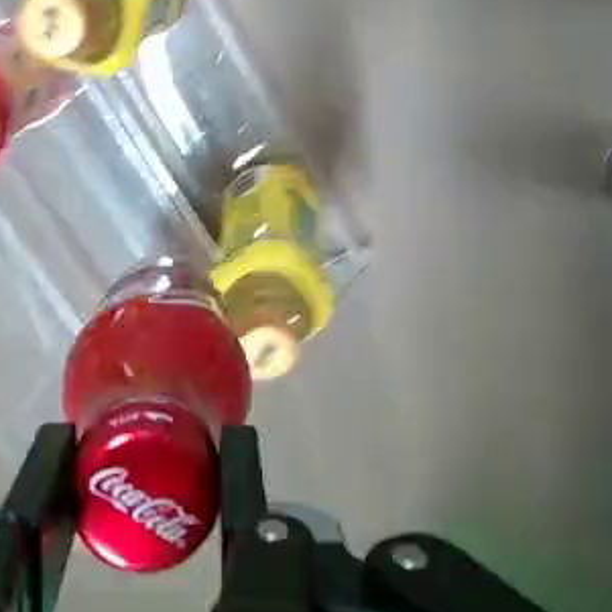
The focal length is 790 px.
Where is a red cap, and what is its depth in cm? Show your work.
Location: (143, 484)
Edge pixels: (147, 399), (147, 572)
Size in the image = 572 − 399 = 173 px
True size ≈ 3.0 cm
Depth = focal length × true size / size in the image = 790 × 3.0 / 173 = 13.7 cm
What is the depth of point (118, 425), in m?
0.135
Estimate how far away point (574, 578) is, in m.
0.670
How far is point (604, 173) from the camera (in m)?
0.547
